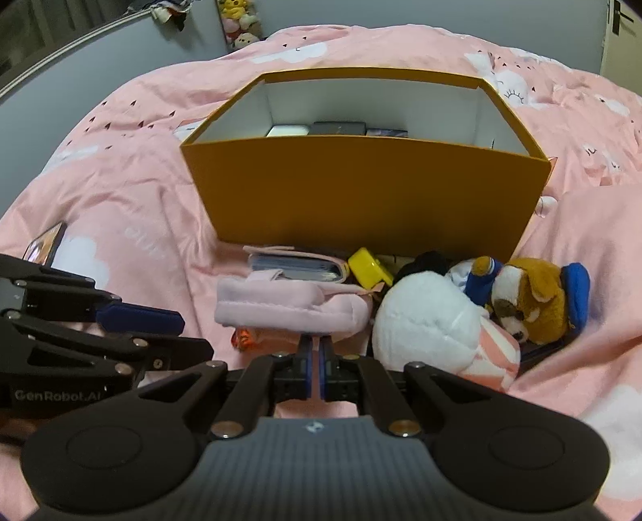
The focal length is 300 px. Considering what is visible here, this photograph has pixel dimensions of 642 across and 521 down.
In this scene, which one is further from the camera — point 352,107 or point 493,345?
point 352,107

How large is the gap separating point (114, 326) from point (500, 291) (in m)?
0.210

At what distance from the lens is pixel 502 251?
199 millimetres

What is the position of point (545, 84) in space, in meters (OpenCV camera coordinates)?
(0.414, -0.332, 0.365)

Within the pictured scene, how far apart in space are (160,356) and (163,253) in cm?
13.2

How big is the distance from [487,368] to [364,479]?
113mm

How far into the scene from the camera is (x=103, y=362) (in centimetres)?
8.2

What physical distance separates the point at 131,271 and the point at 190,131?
0.270m

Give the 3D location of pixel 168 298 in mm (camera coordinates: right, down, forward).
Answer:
(-113, 27, 202)

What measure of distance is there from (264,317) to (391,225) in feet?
0.403

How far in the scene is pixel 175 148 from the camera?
1.104 ft

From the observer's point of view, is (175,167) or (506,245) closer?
(506,245)

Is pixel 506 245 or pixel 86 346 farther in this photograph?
pixel 506 245

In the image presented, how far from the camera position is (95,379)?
0.072 meters

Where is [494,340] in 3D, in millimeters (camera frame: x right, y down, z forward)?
(90, 41, 134)

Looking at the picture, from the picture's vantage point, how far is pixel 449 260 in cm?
21.1

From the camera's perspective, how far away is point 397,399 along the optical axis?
0.218 feet

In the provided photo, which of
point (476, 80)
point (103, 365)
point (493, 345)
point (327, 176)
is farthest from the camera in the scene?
point (476, 80)

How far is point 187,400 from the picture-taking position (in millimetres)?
62

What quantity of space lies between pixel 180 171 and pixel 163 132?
97 mm

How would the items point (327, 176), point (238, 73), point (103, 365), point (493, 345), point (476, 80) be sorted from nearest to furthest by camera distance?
1. point (103, 365)
2. point (493, 345)
3. point (327, 176)
4. point (476, 80)
5. point (238, 73)

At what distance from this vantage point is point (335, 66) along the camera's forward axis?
1.435 ft

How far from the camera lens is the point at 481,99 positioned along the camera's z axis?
266 mm
